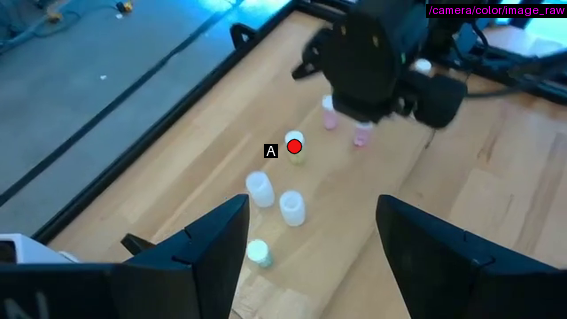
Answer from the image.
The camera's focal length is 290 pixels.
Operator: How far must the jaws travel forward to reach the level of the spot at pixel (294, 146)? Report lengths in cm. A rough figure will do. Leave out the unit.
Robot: 31
